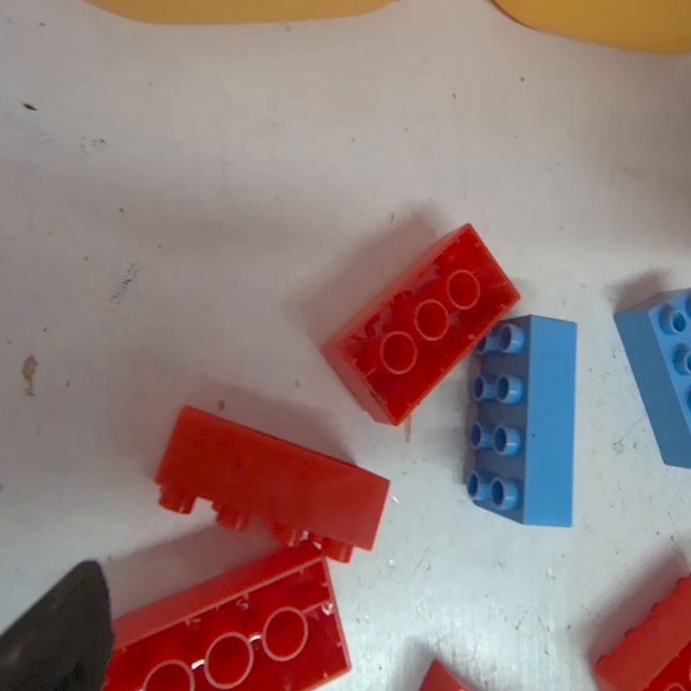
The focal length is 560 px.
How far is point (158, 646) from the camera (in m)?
0.148
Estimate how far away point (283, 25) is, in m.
0.208
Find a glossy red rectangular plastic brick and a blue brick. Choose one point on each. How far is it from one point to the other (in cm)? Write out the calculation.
Glossy red rectangular plastic brick: at (420, 326), depth: about 19.1 cm
Blue brick: at (690, 387), depth: about 22.4 cm
Difference across the image: about 11.5 cm
Depth difference = 22.4 - 19.1 = 3.3 cm
Total distance = sqrt(difference across the image^2 + depth difference^2) = sqrt(11.5^2 + 3.3^2) = 12.0 cm
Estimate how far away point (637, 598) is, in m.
0.223
